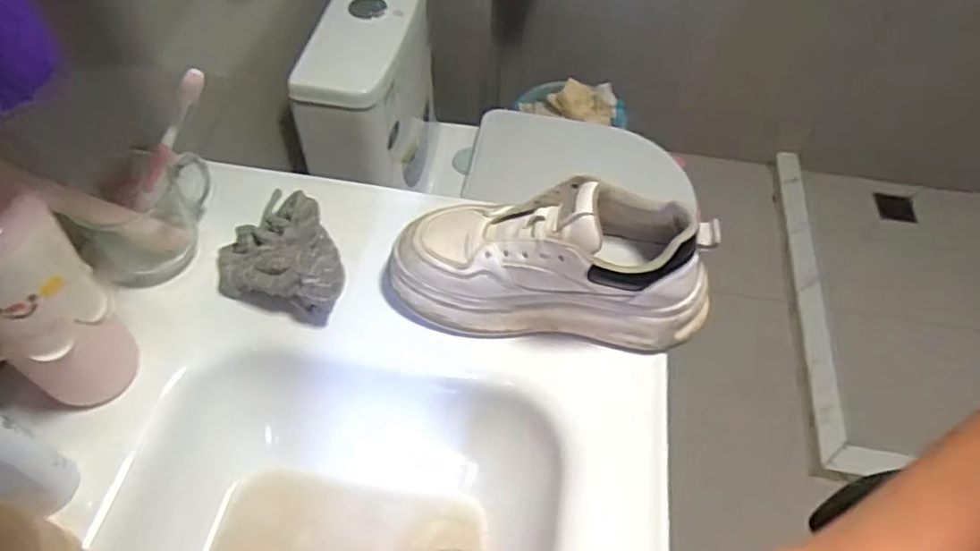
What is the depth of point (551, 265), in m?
0.471
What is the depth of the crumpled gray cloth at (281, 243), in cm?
55.2
